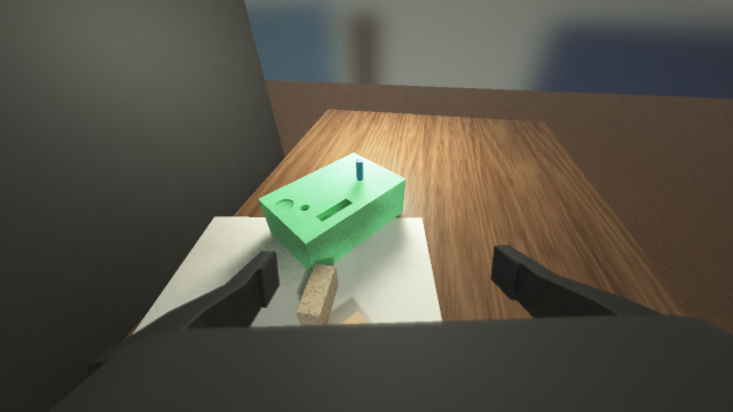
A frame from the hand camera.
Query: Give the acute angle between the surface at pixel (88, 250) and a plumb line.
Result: 0°.
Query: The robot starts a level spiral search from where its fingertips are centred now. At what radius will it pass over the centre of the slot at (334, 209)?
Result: 0.216m.
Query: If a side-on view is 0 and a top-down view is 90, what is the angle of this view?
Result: 41°.
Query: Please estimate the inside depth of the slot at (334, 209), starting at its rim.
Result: 0.009m.
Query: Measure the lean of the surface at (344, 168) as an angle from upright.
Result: 90°.
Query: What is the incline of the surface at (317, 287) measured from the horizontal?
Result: 0°.
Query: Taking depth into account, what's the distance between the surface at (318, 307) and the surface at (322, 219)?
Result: 0.125m.
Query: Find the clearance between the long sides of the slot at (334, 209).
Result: 0.016m.
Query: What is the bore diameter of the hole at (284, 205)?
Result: 0.029m.
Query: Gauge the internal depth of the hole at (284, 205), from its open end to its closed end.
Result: 0.004m.
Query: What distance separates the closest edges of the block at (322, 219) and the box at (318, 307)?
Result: 0.011m.
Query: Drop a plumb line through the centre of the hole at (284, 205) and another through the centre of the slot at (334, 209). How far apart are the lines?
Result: 0.078m.
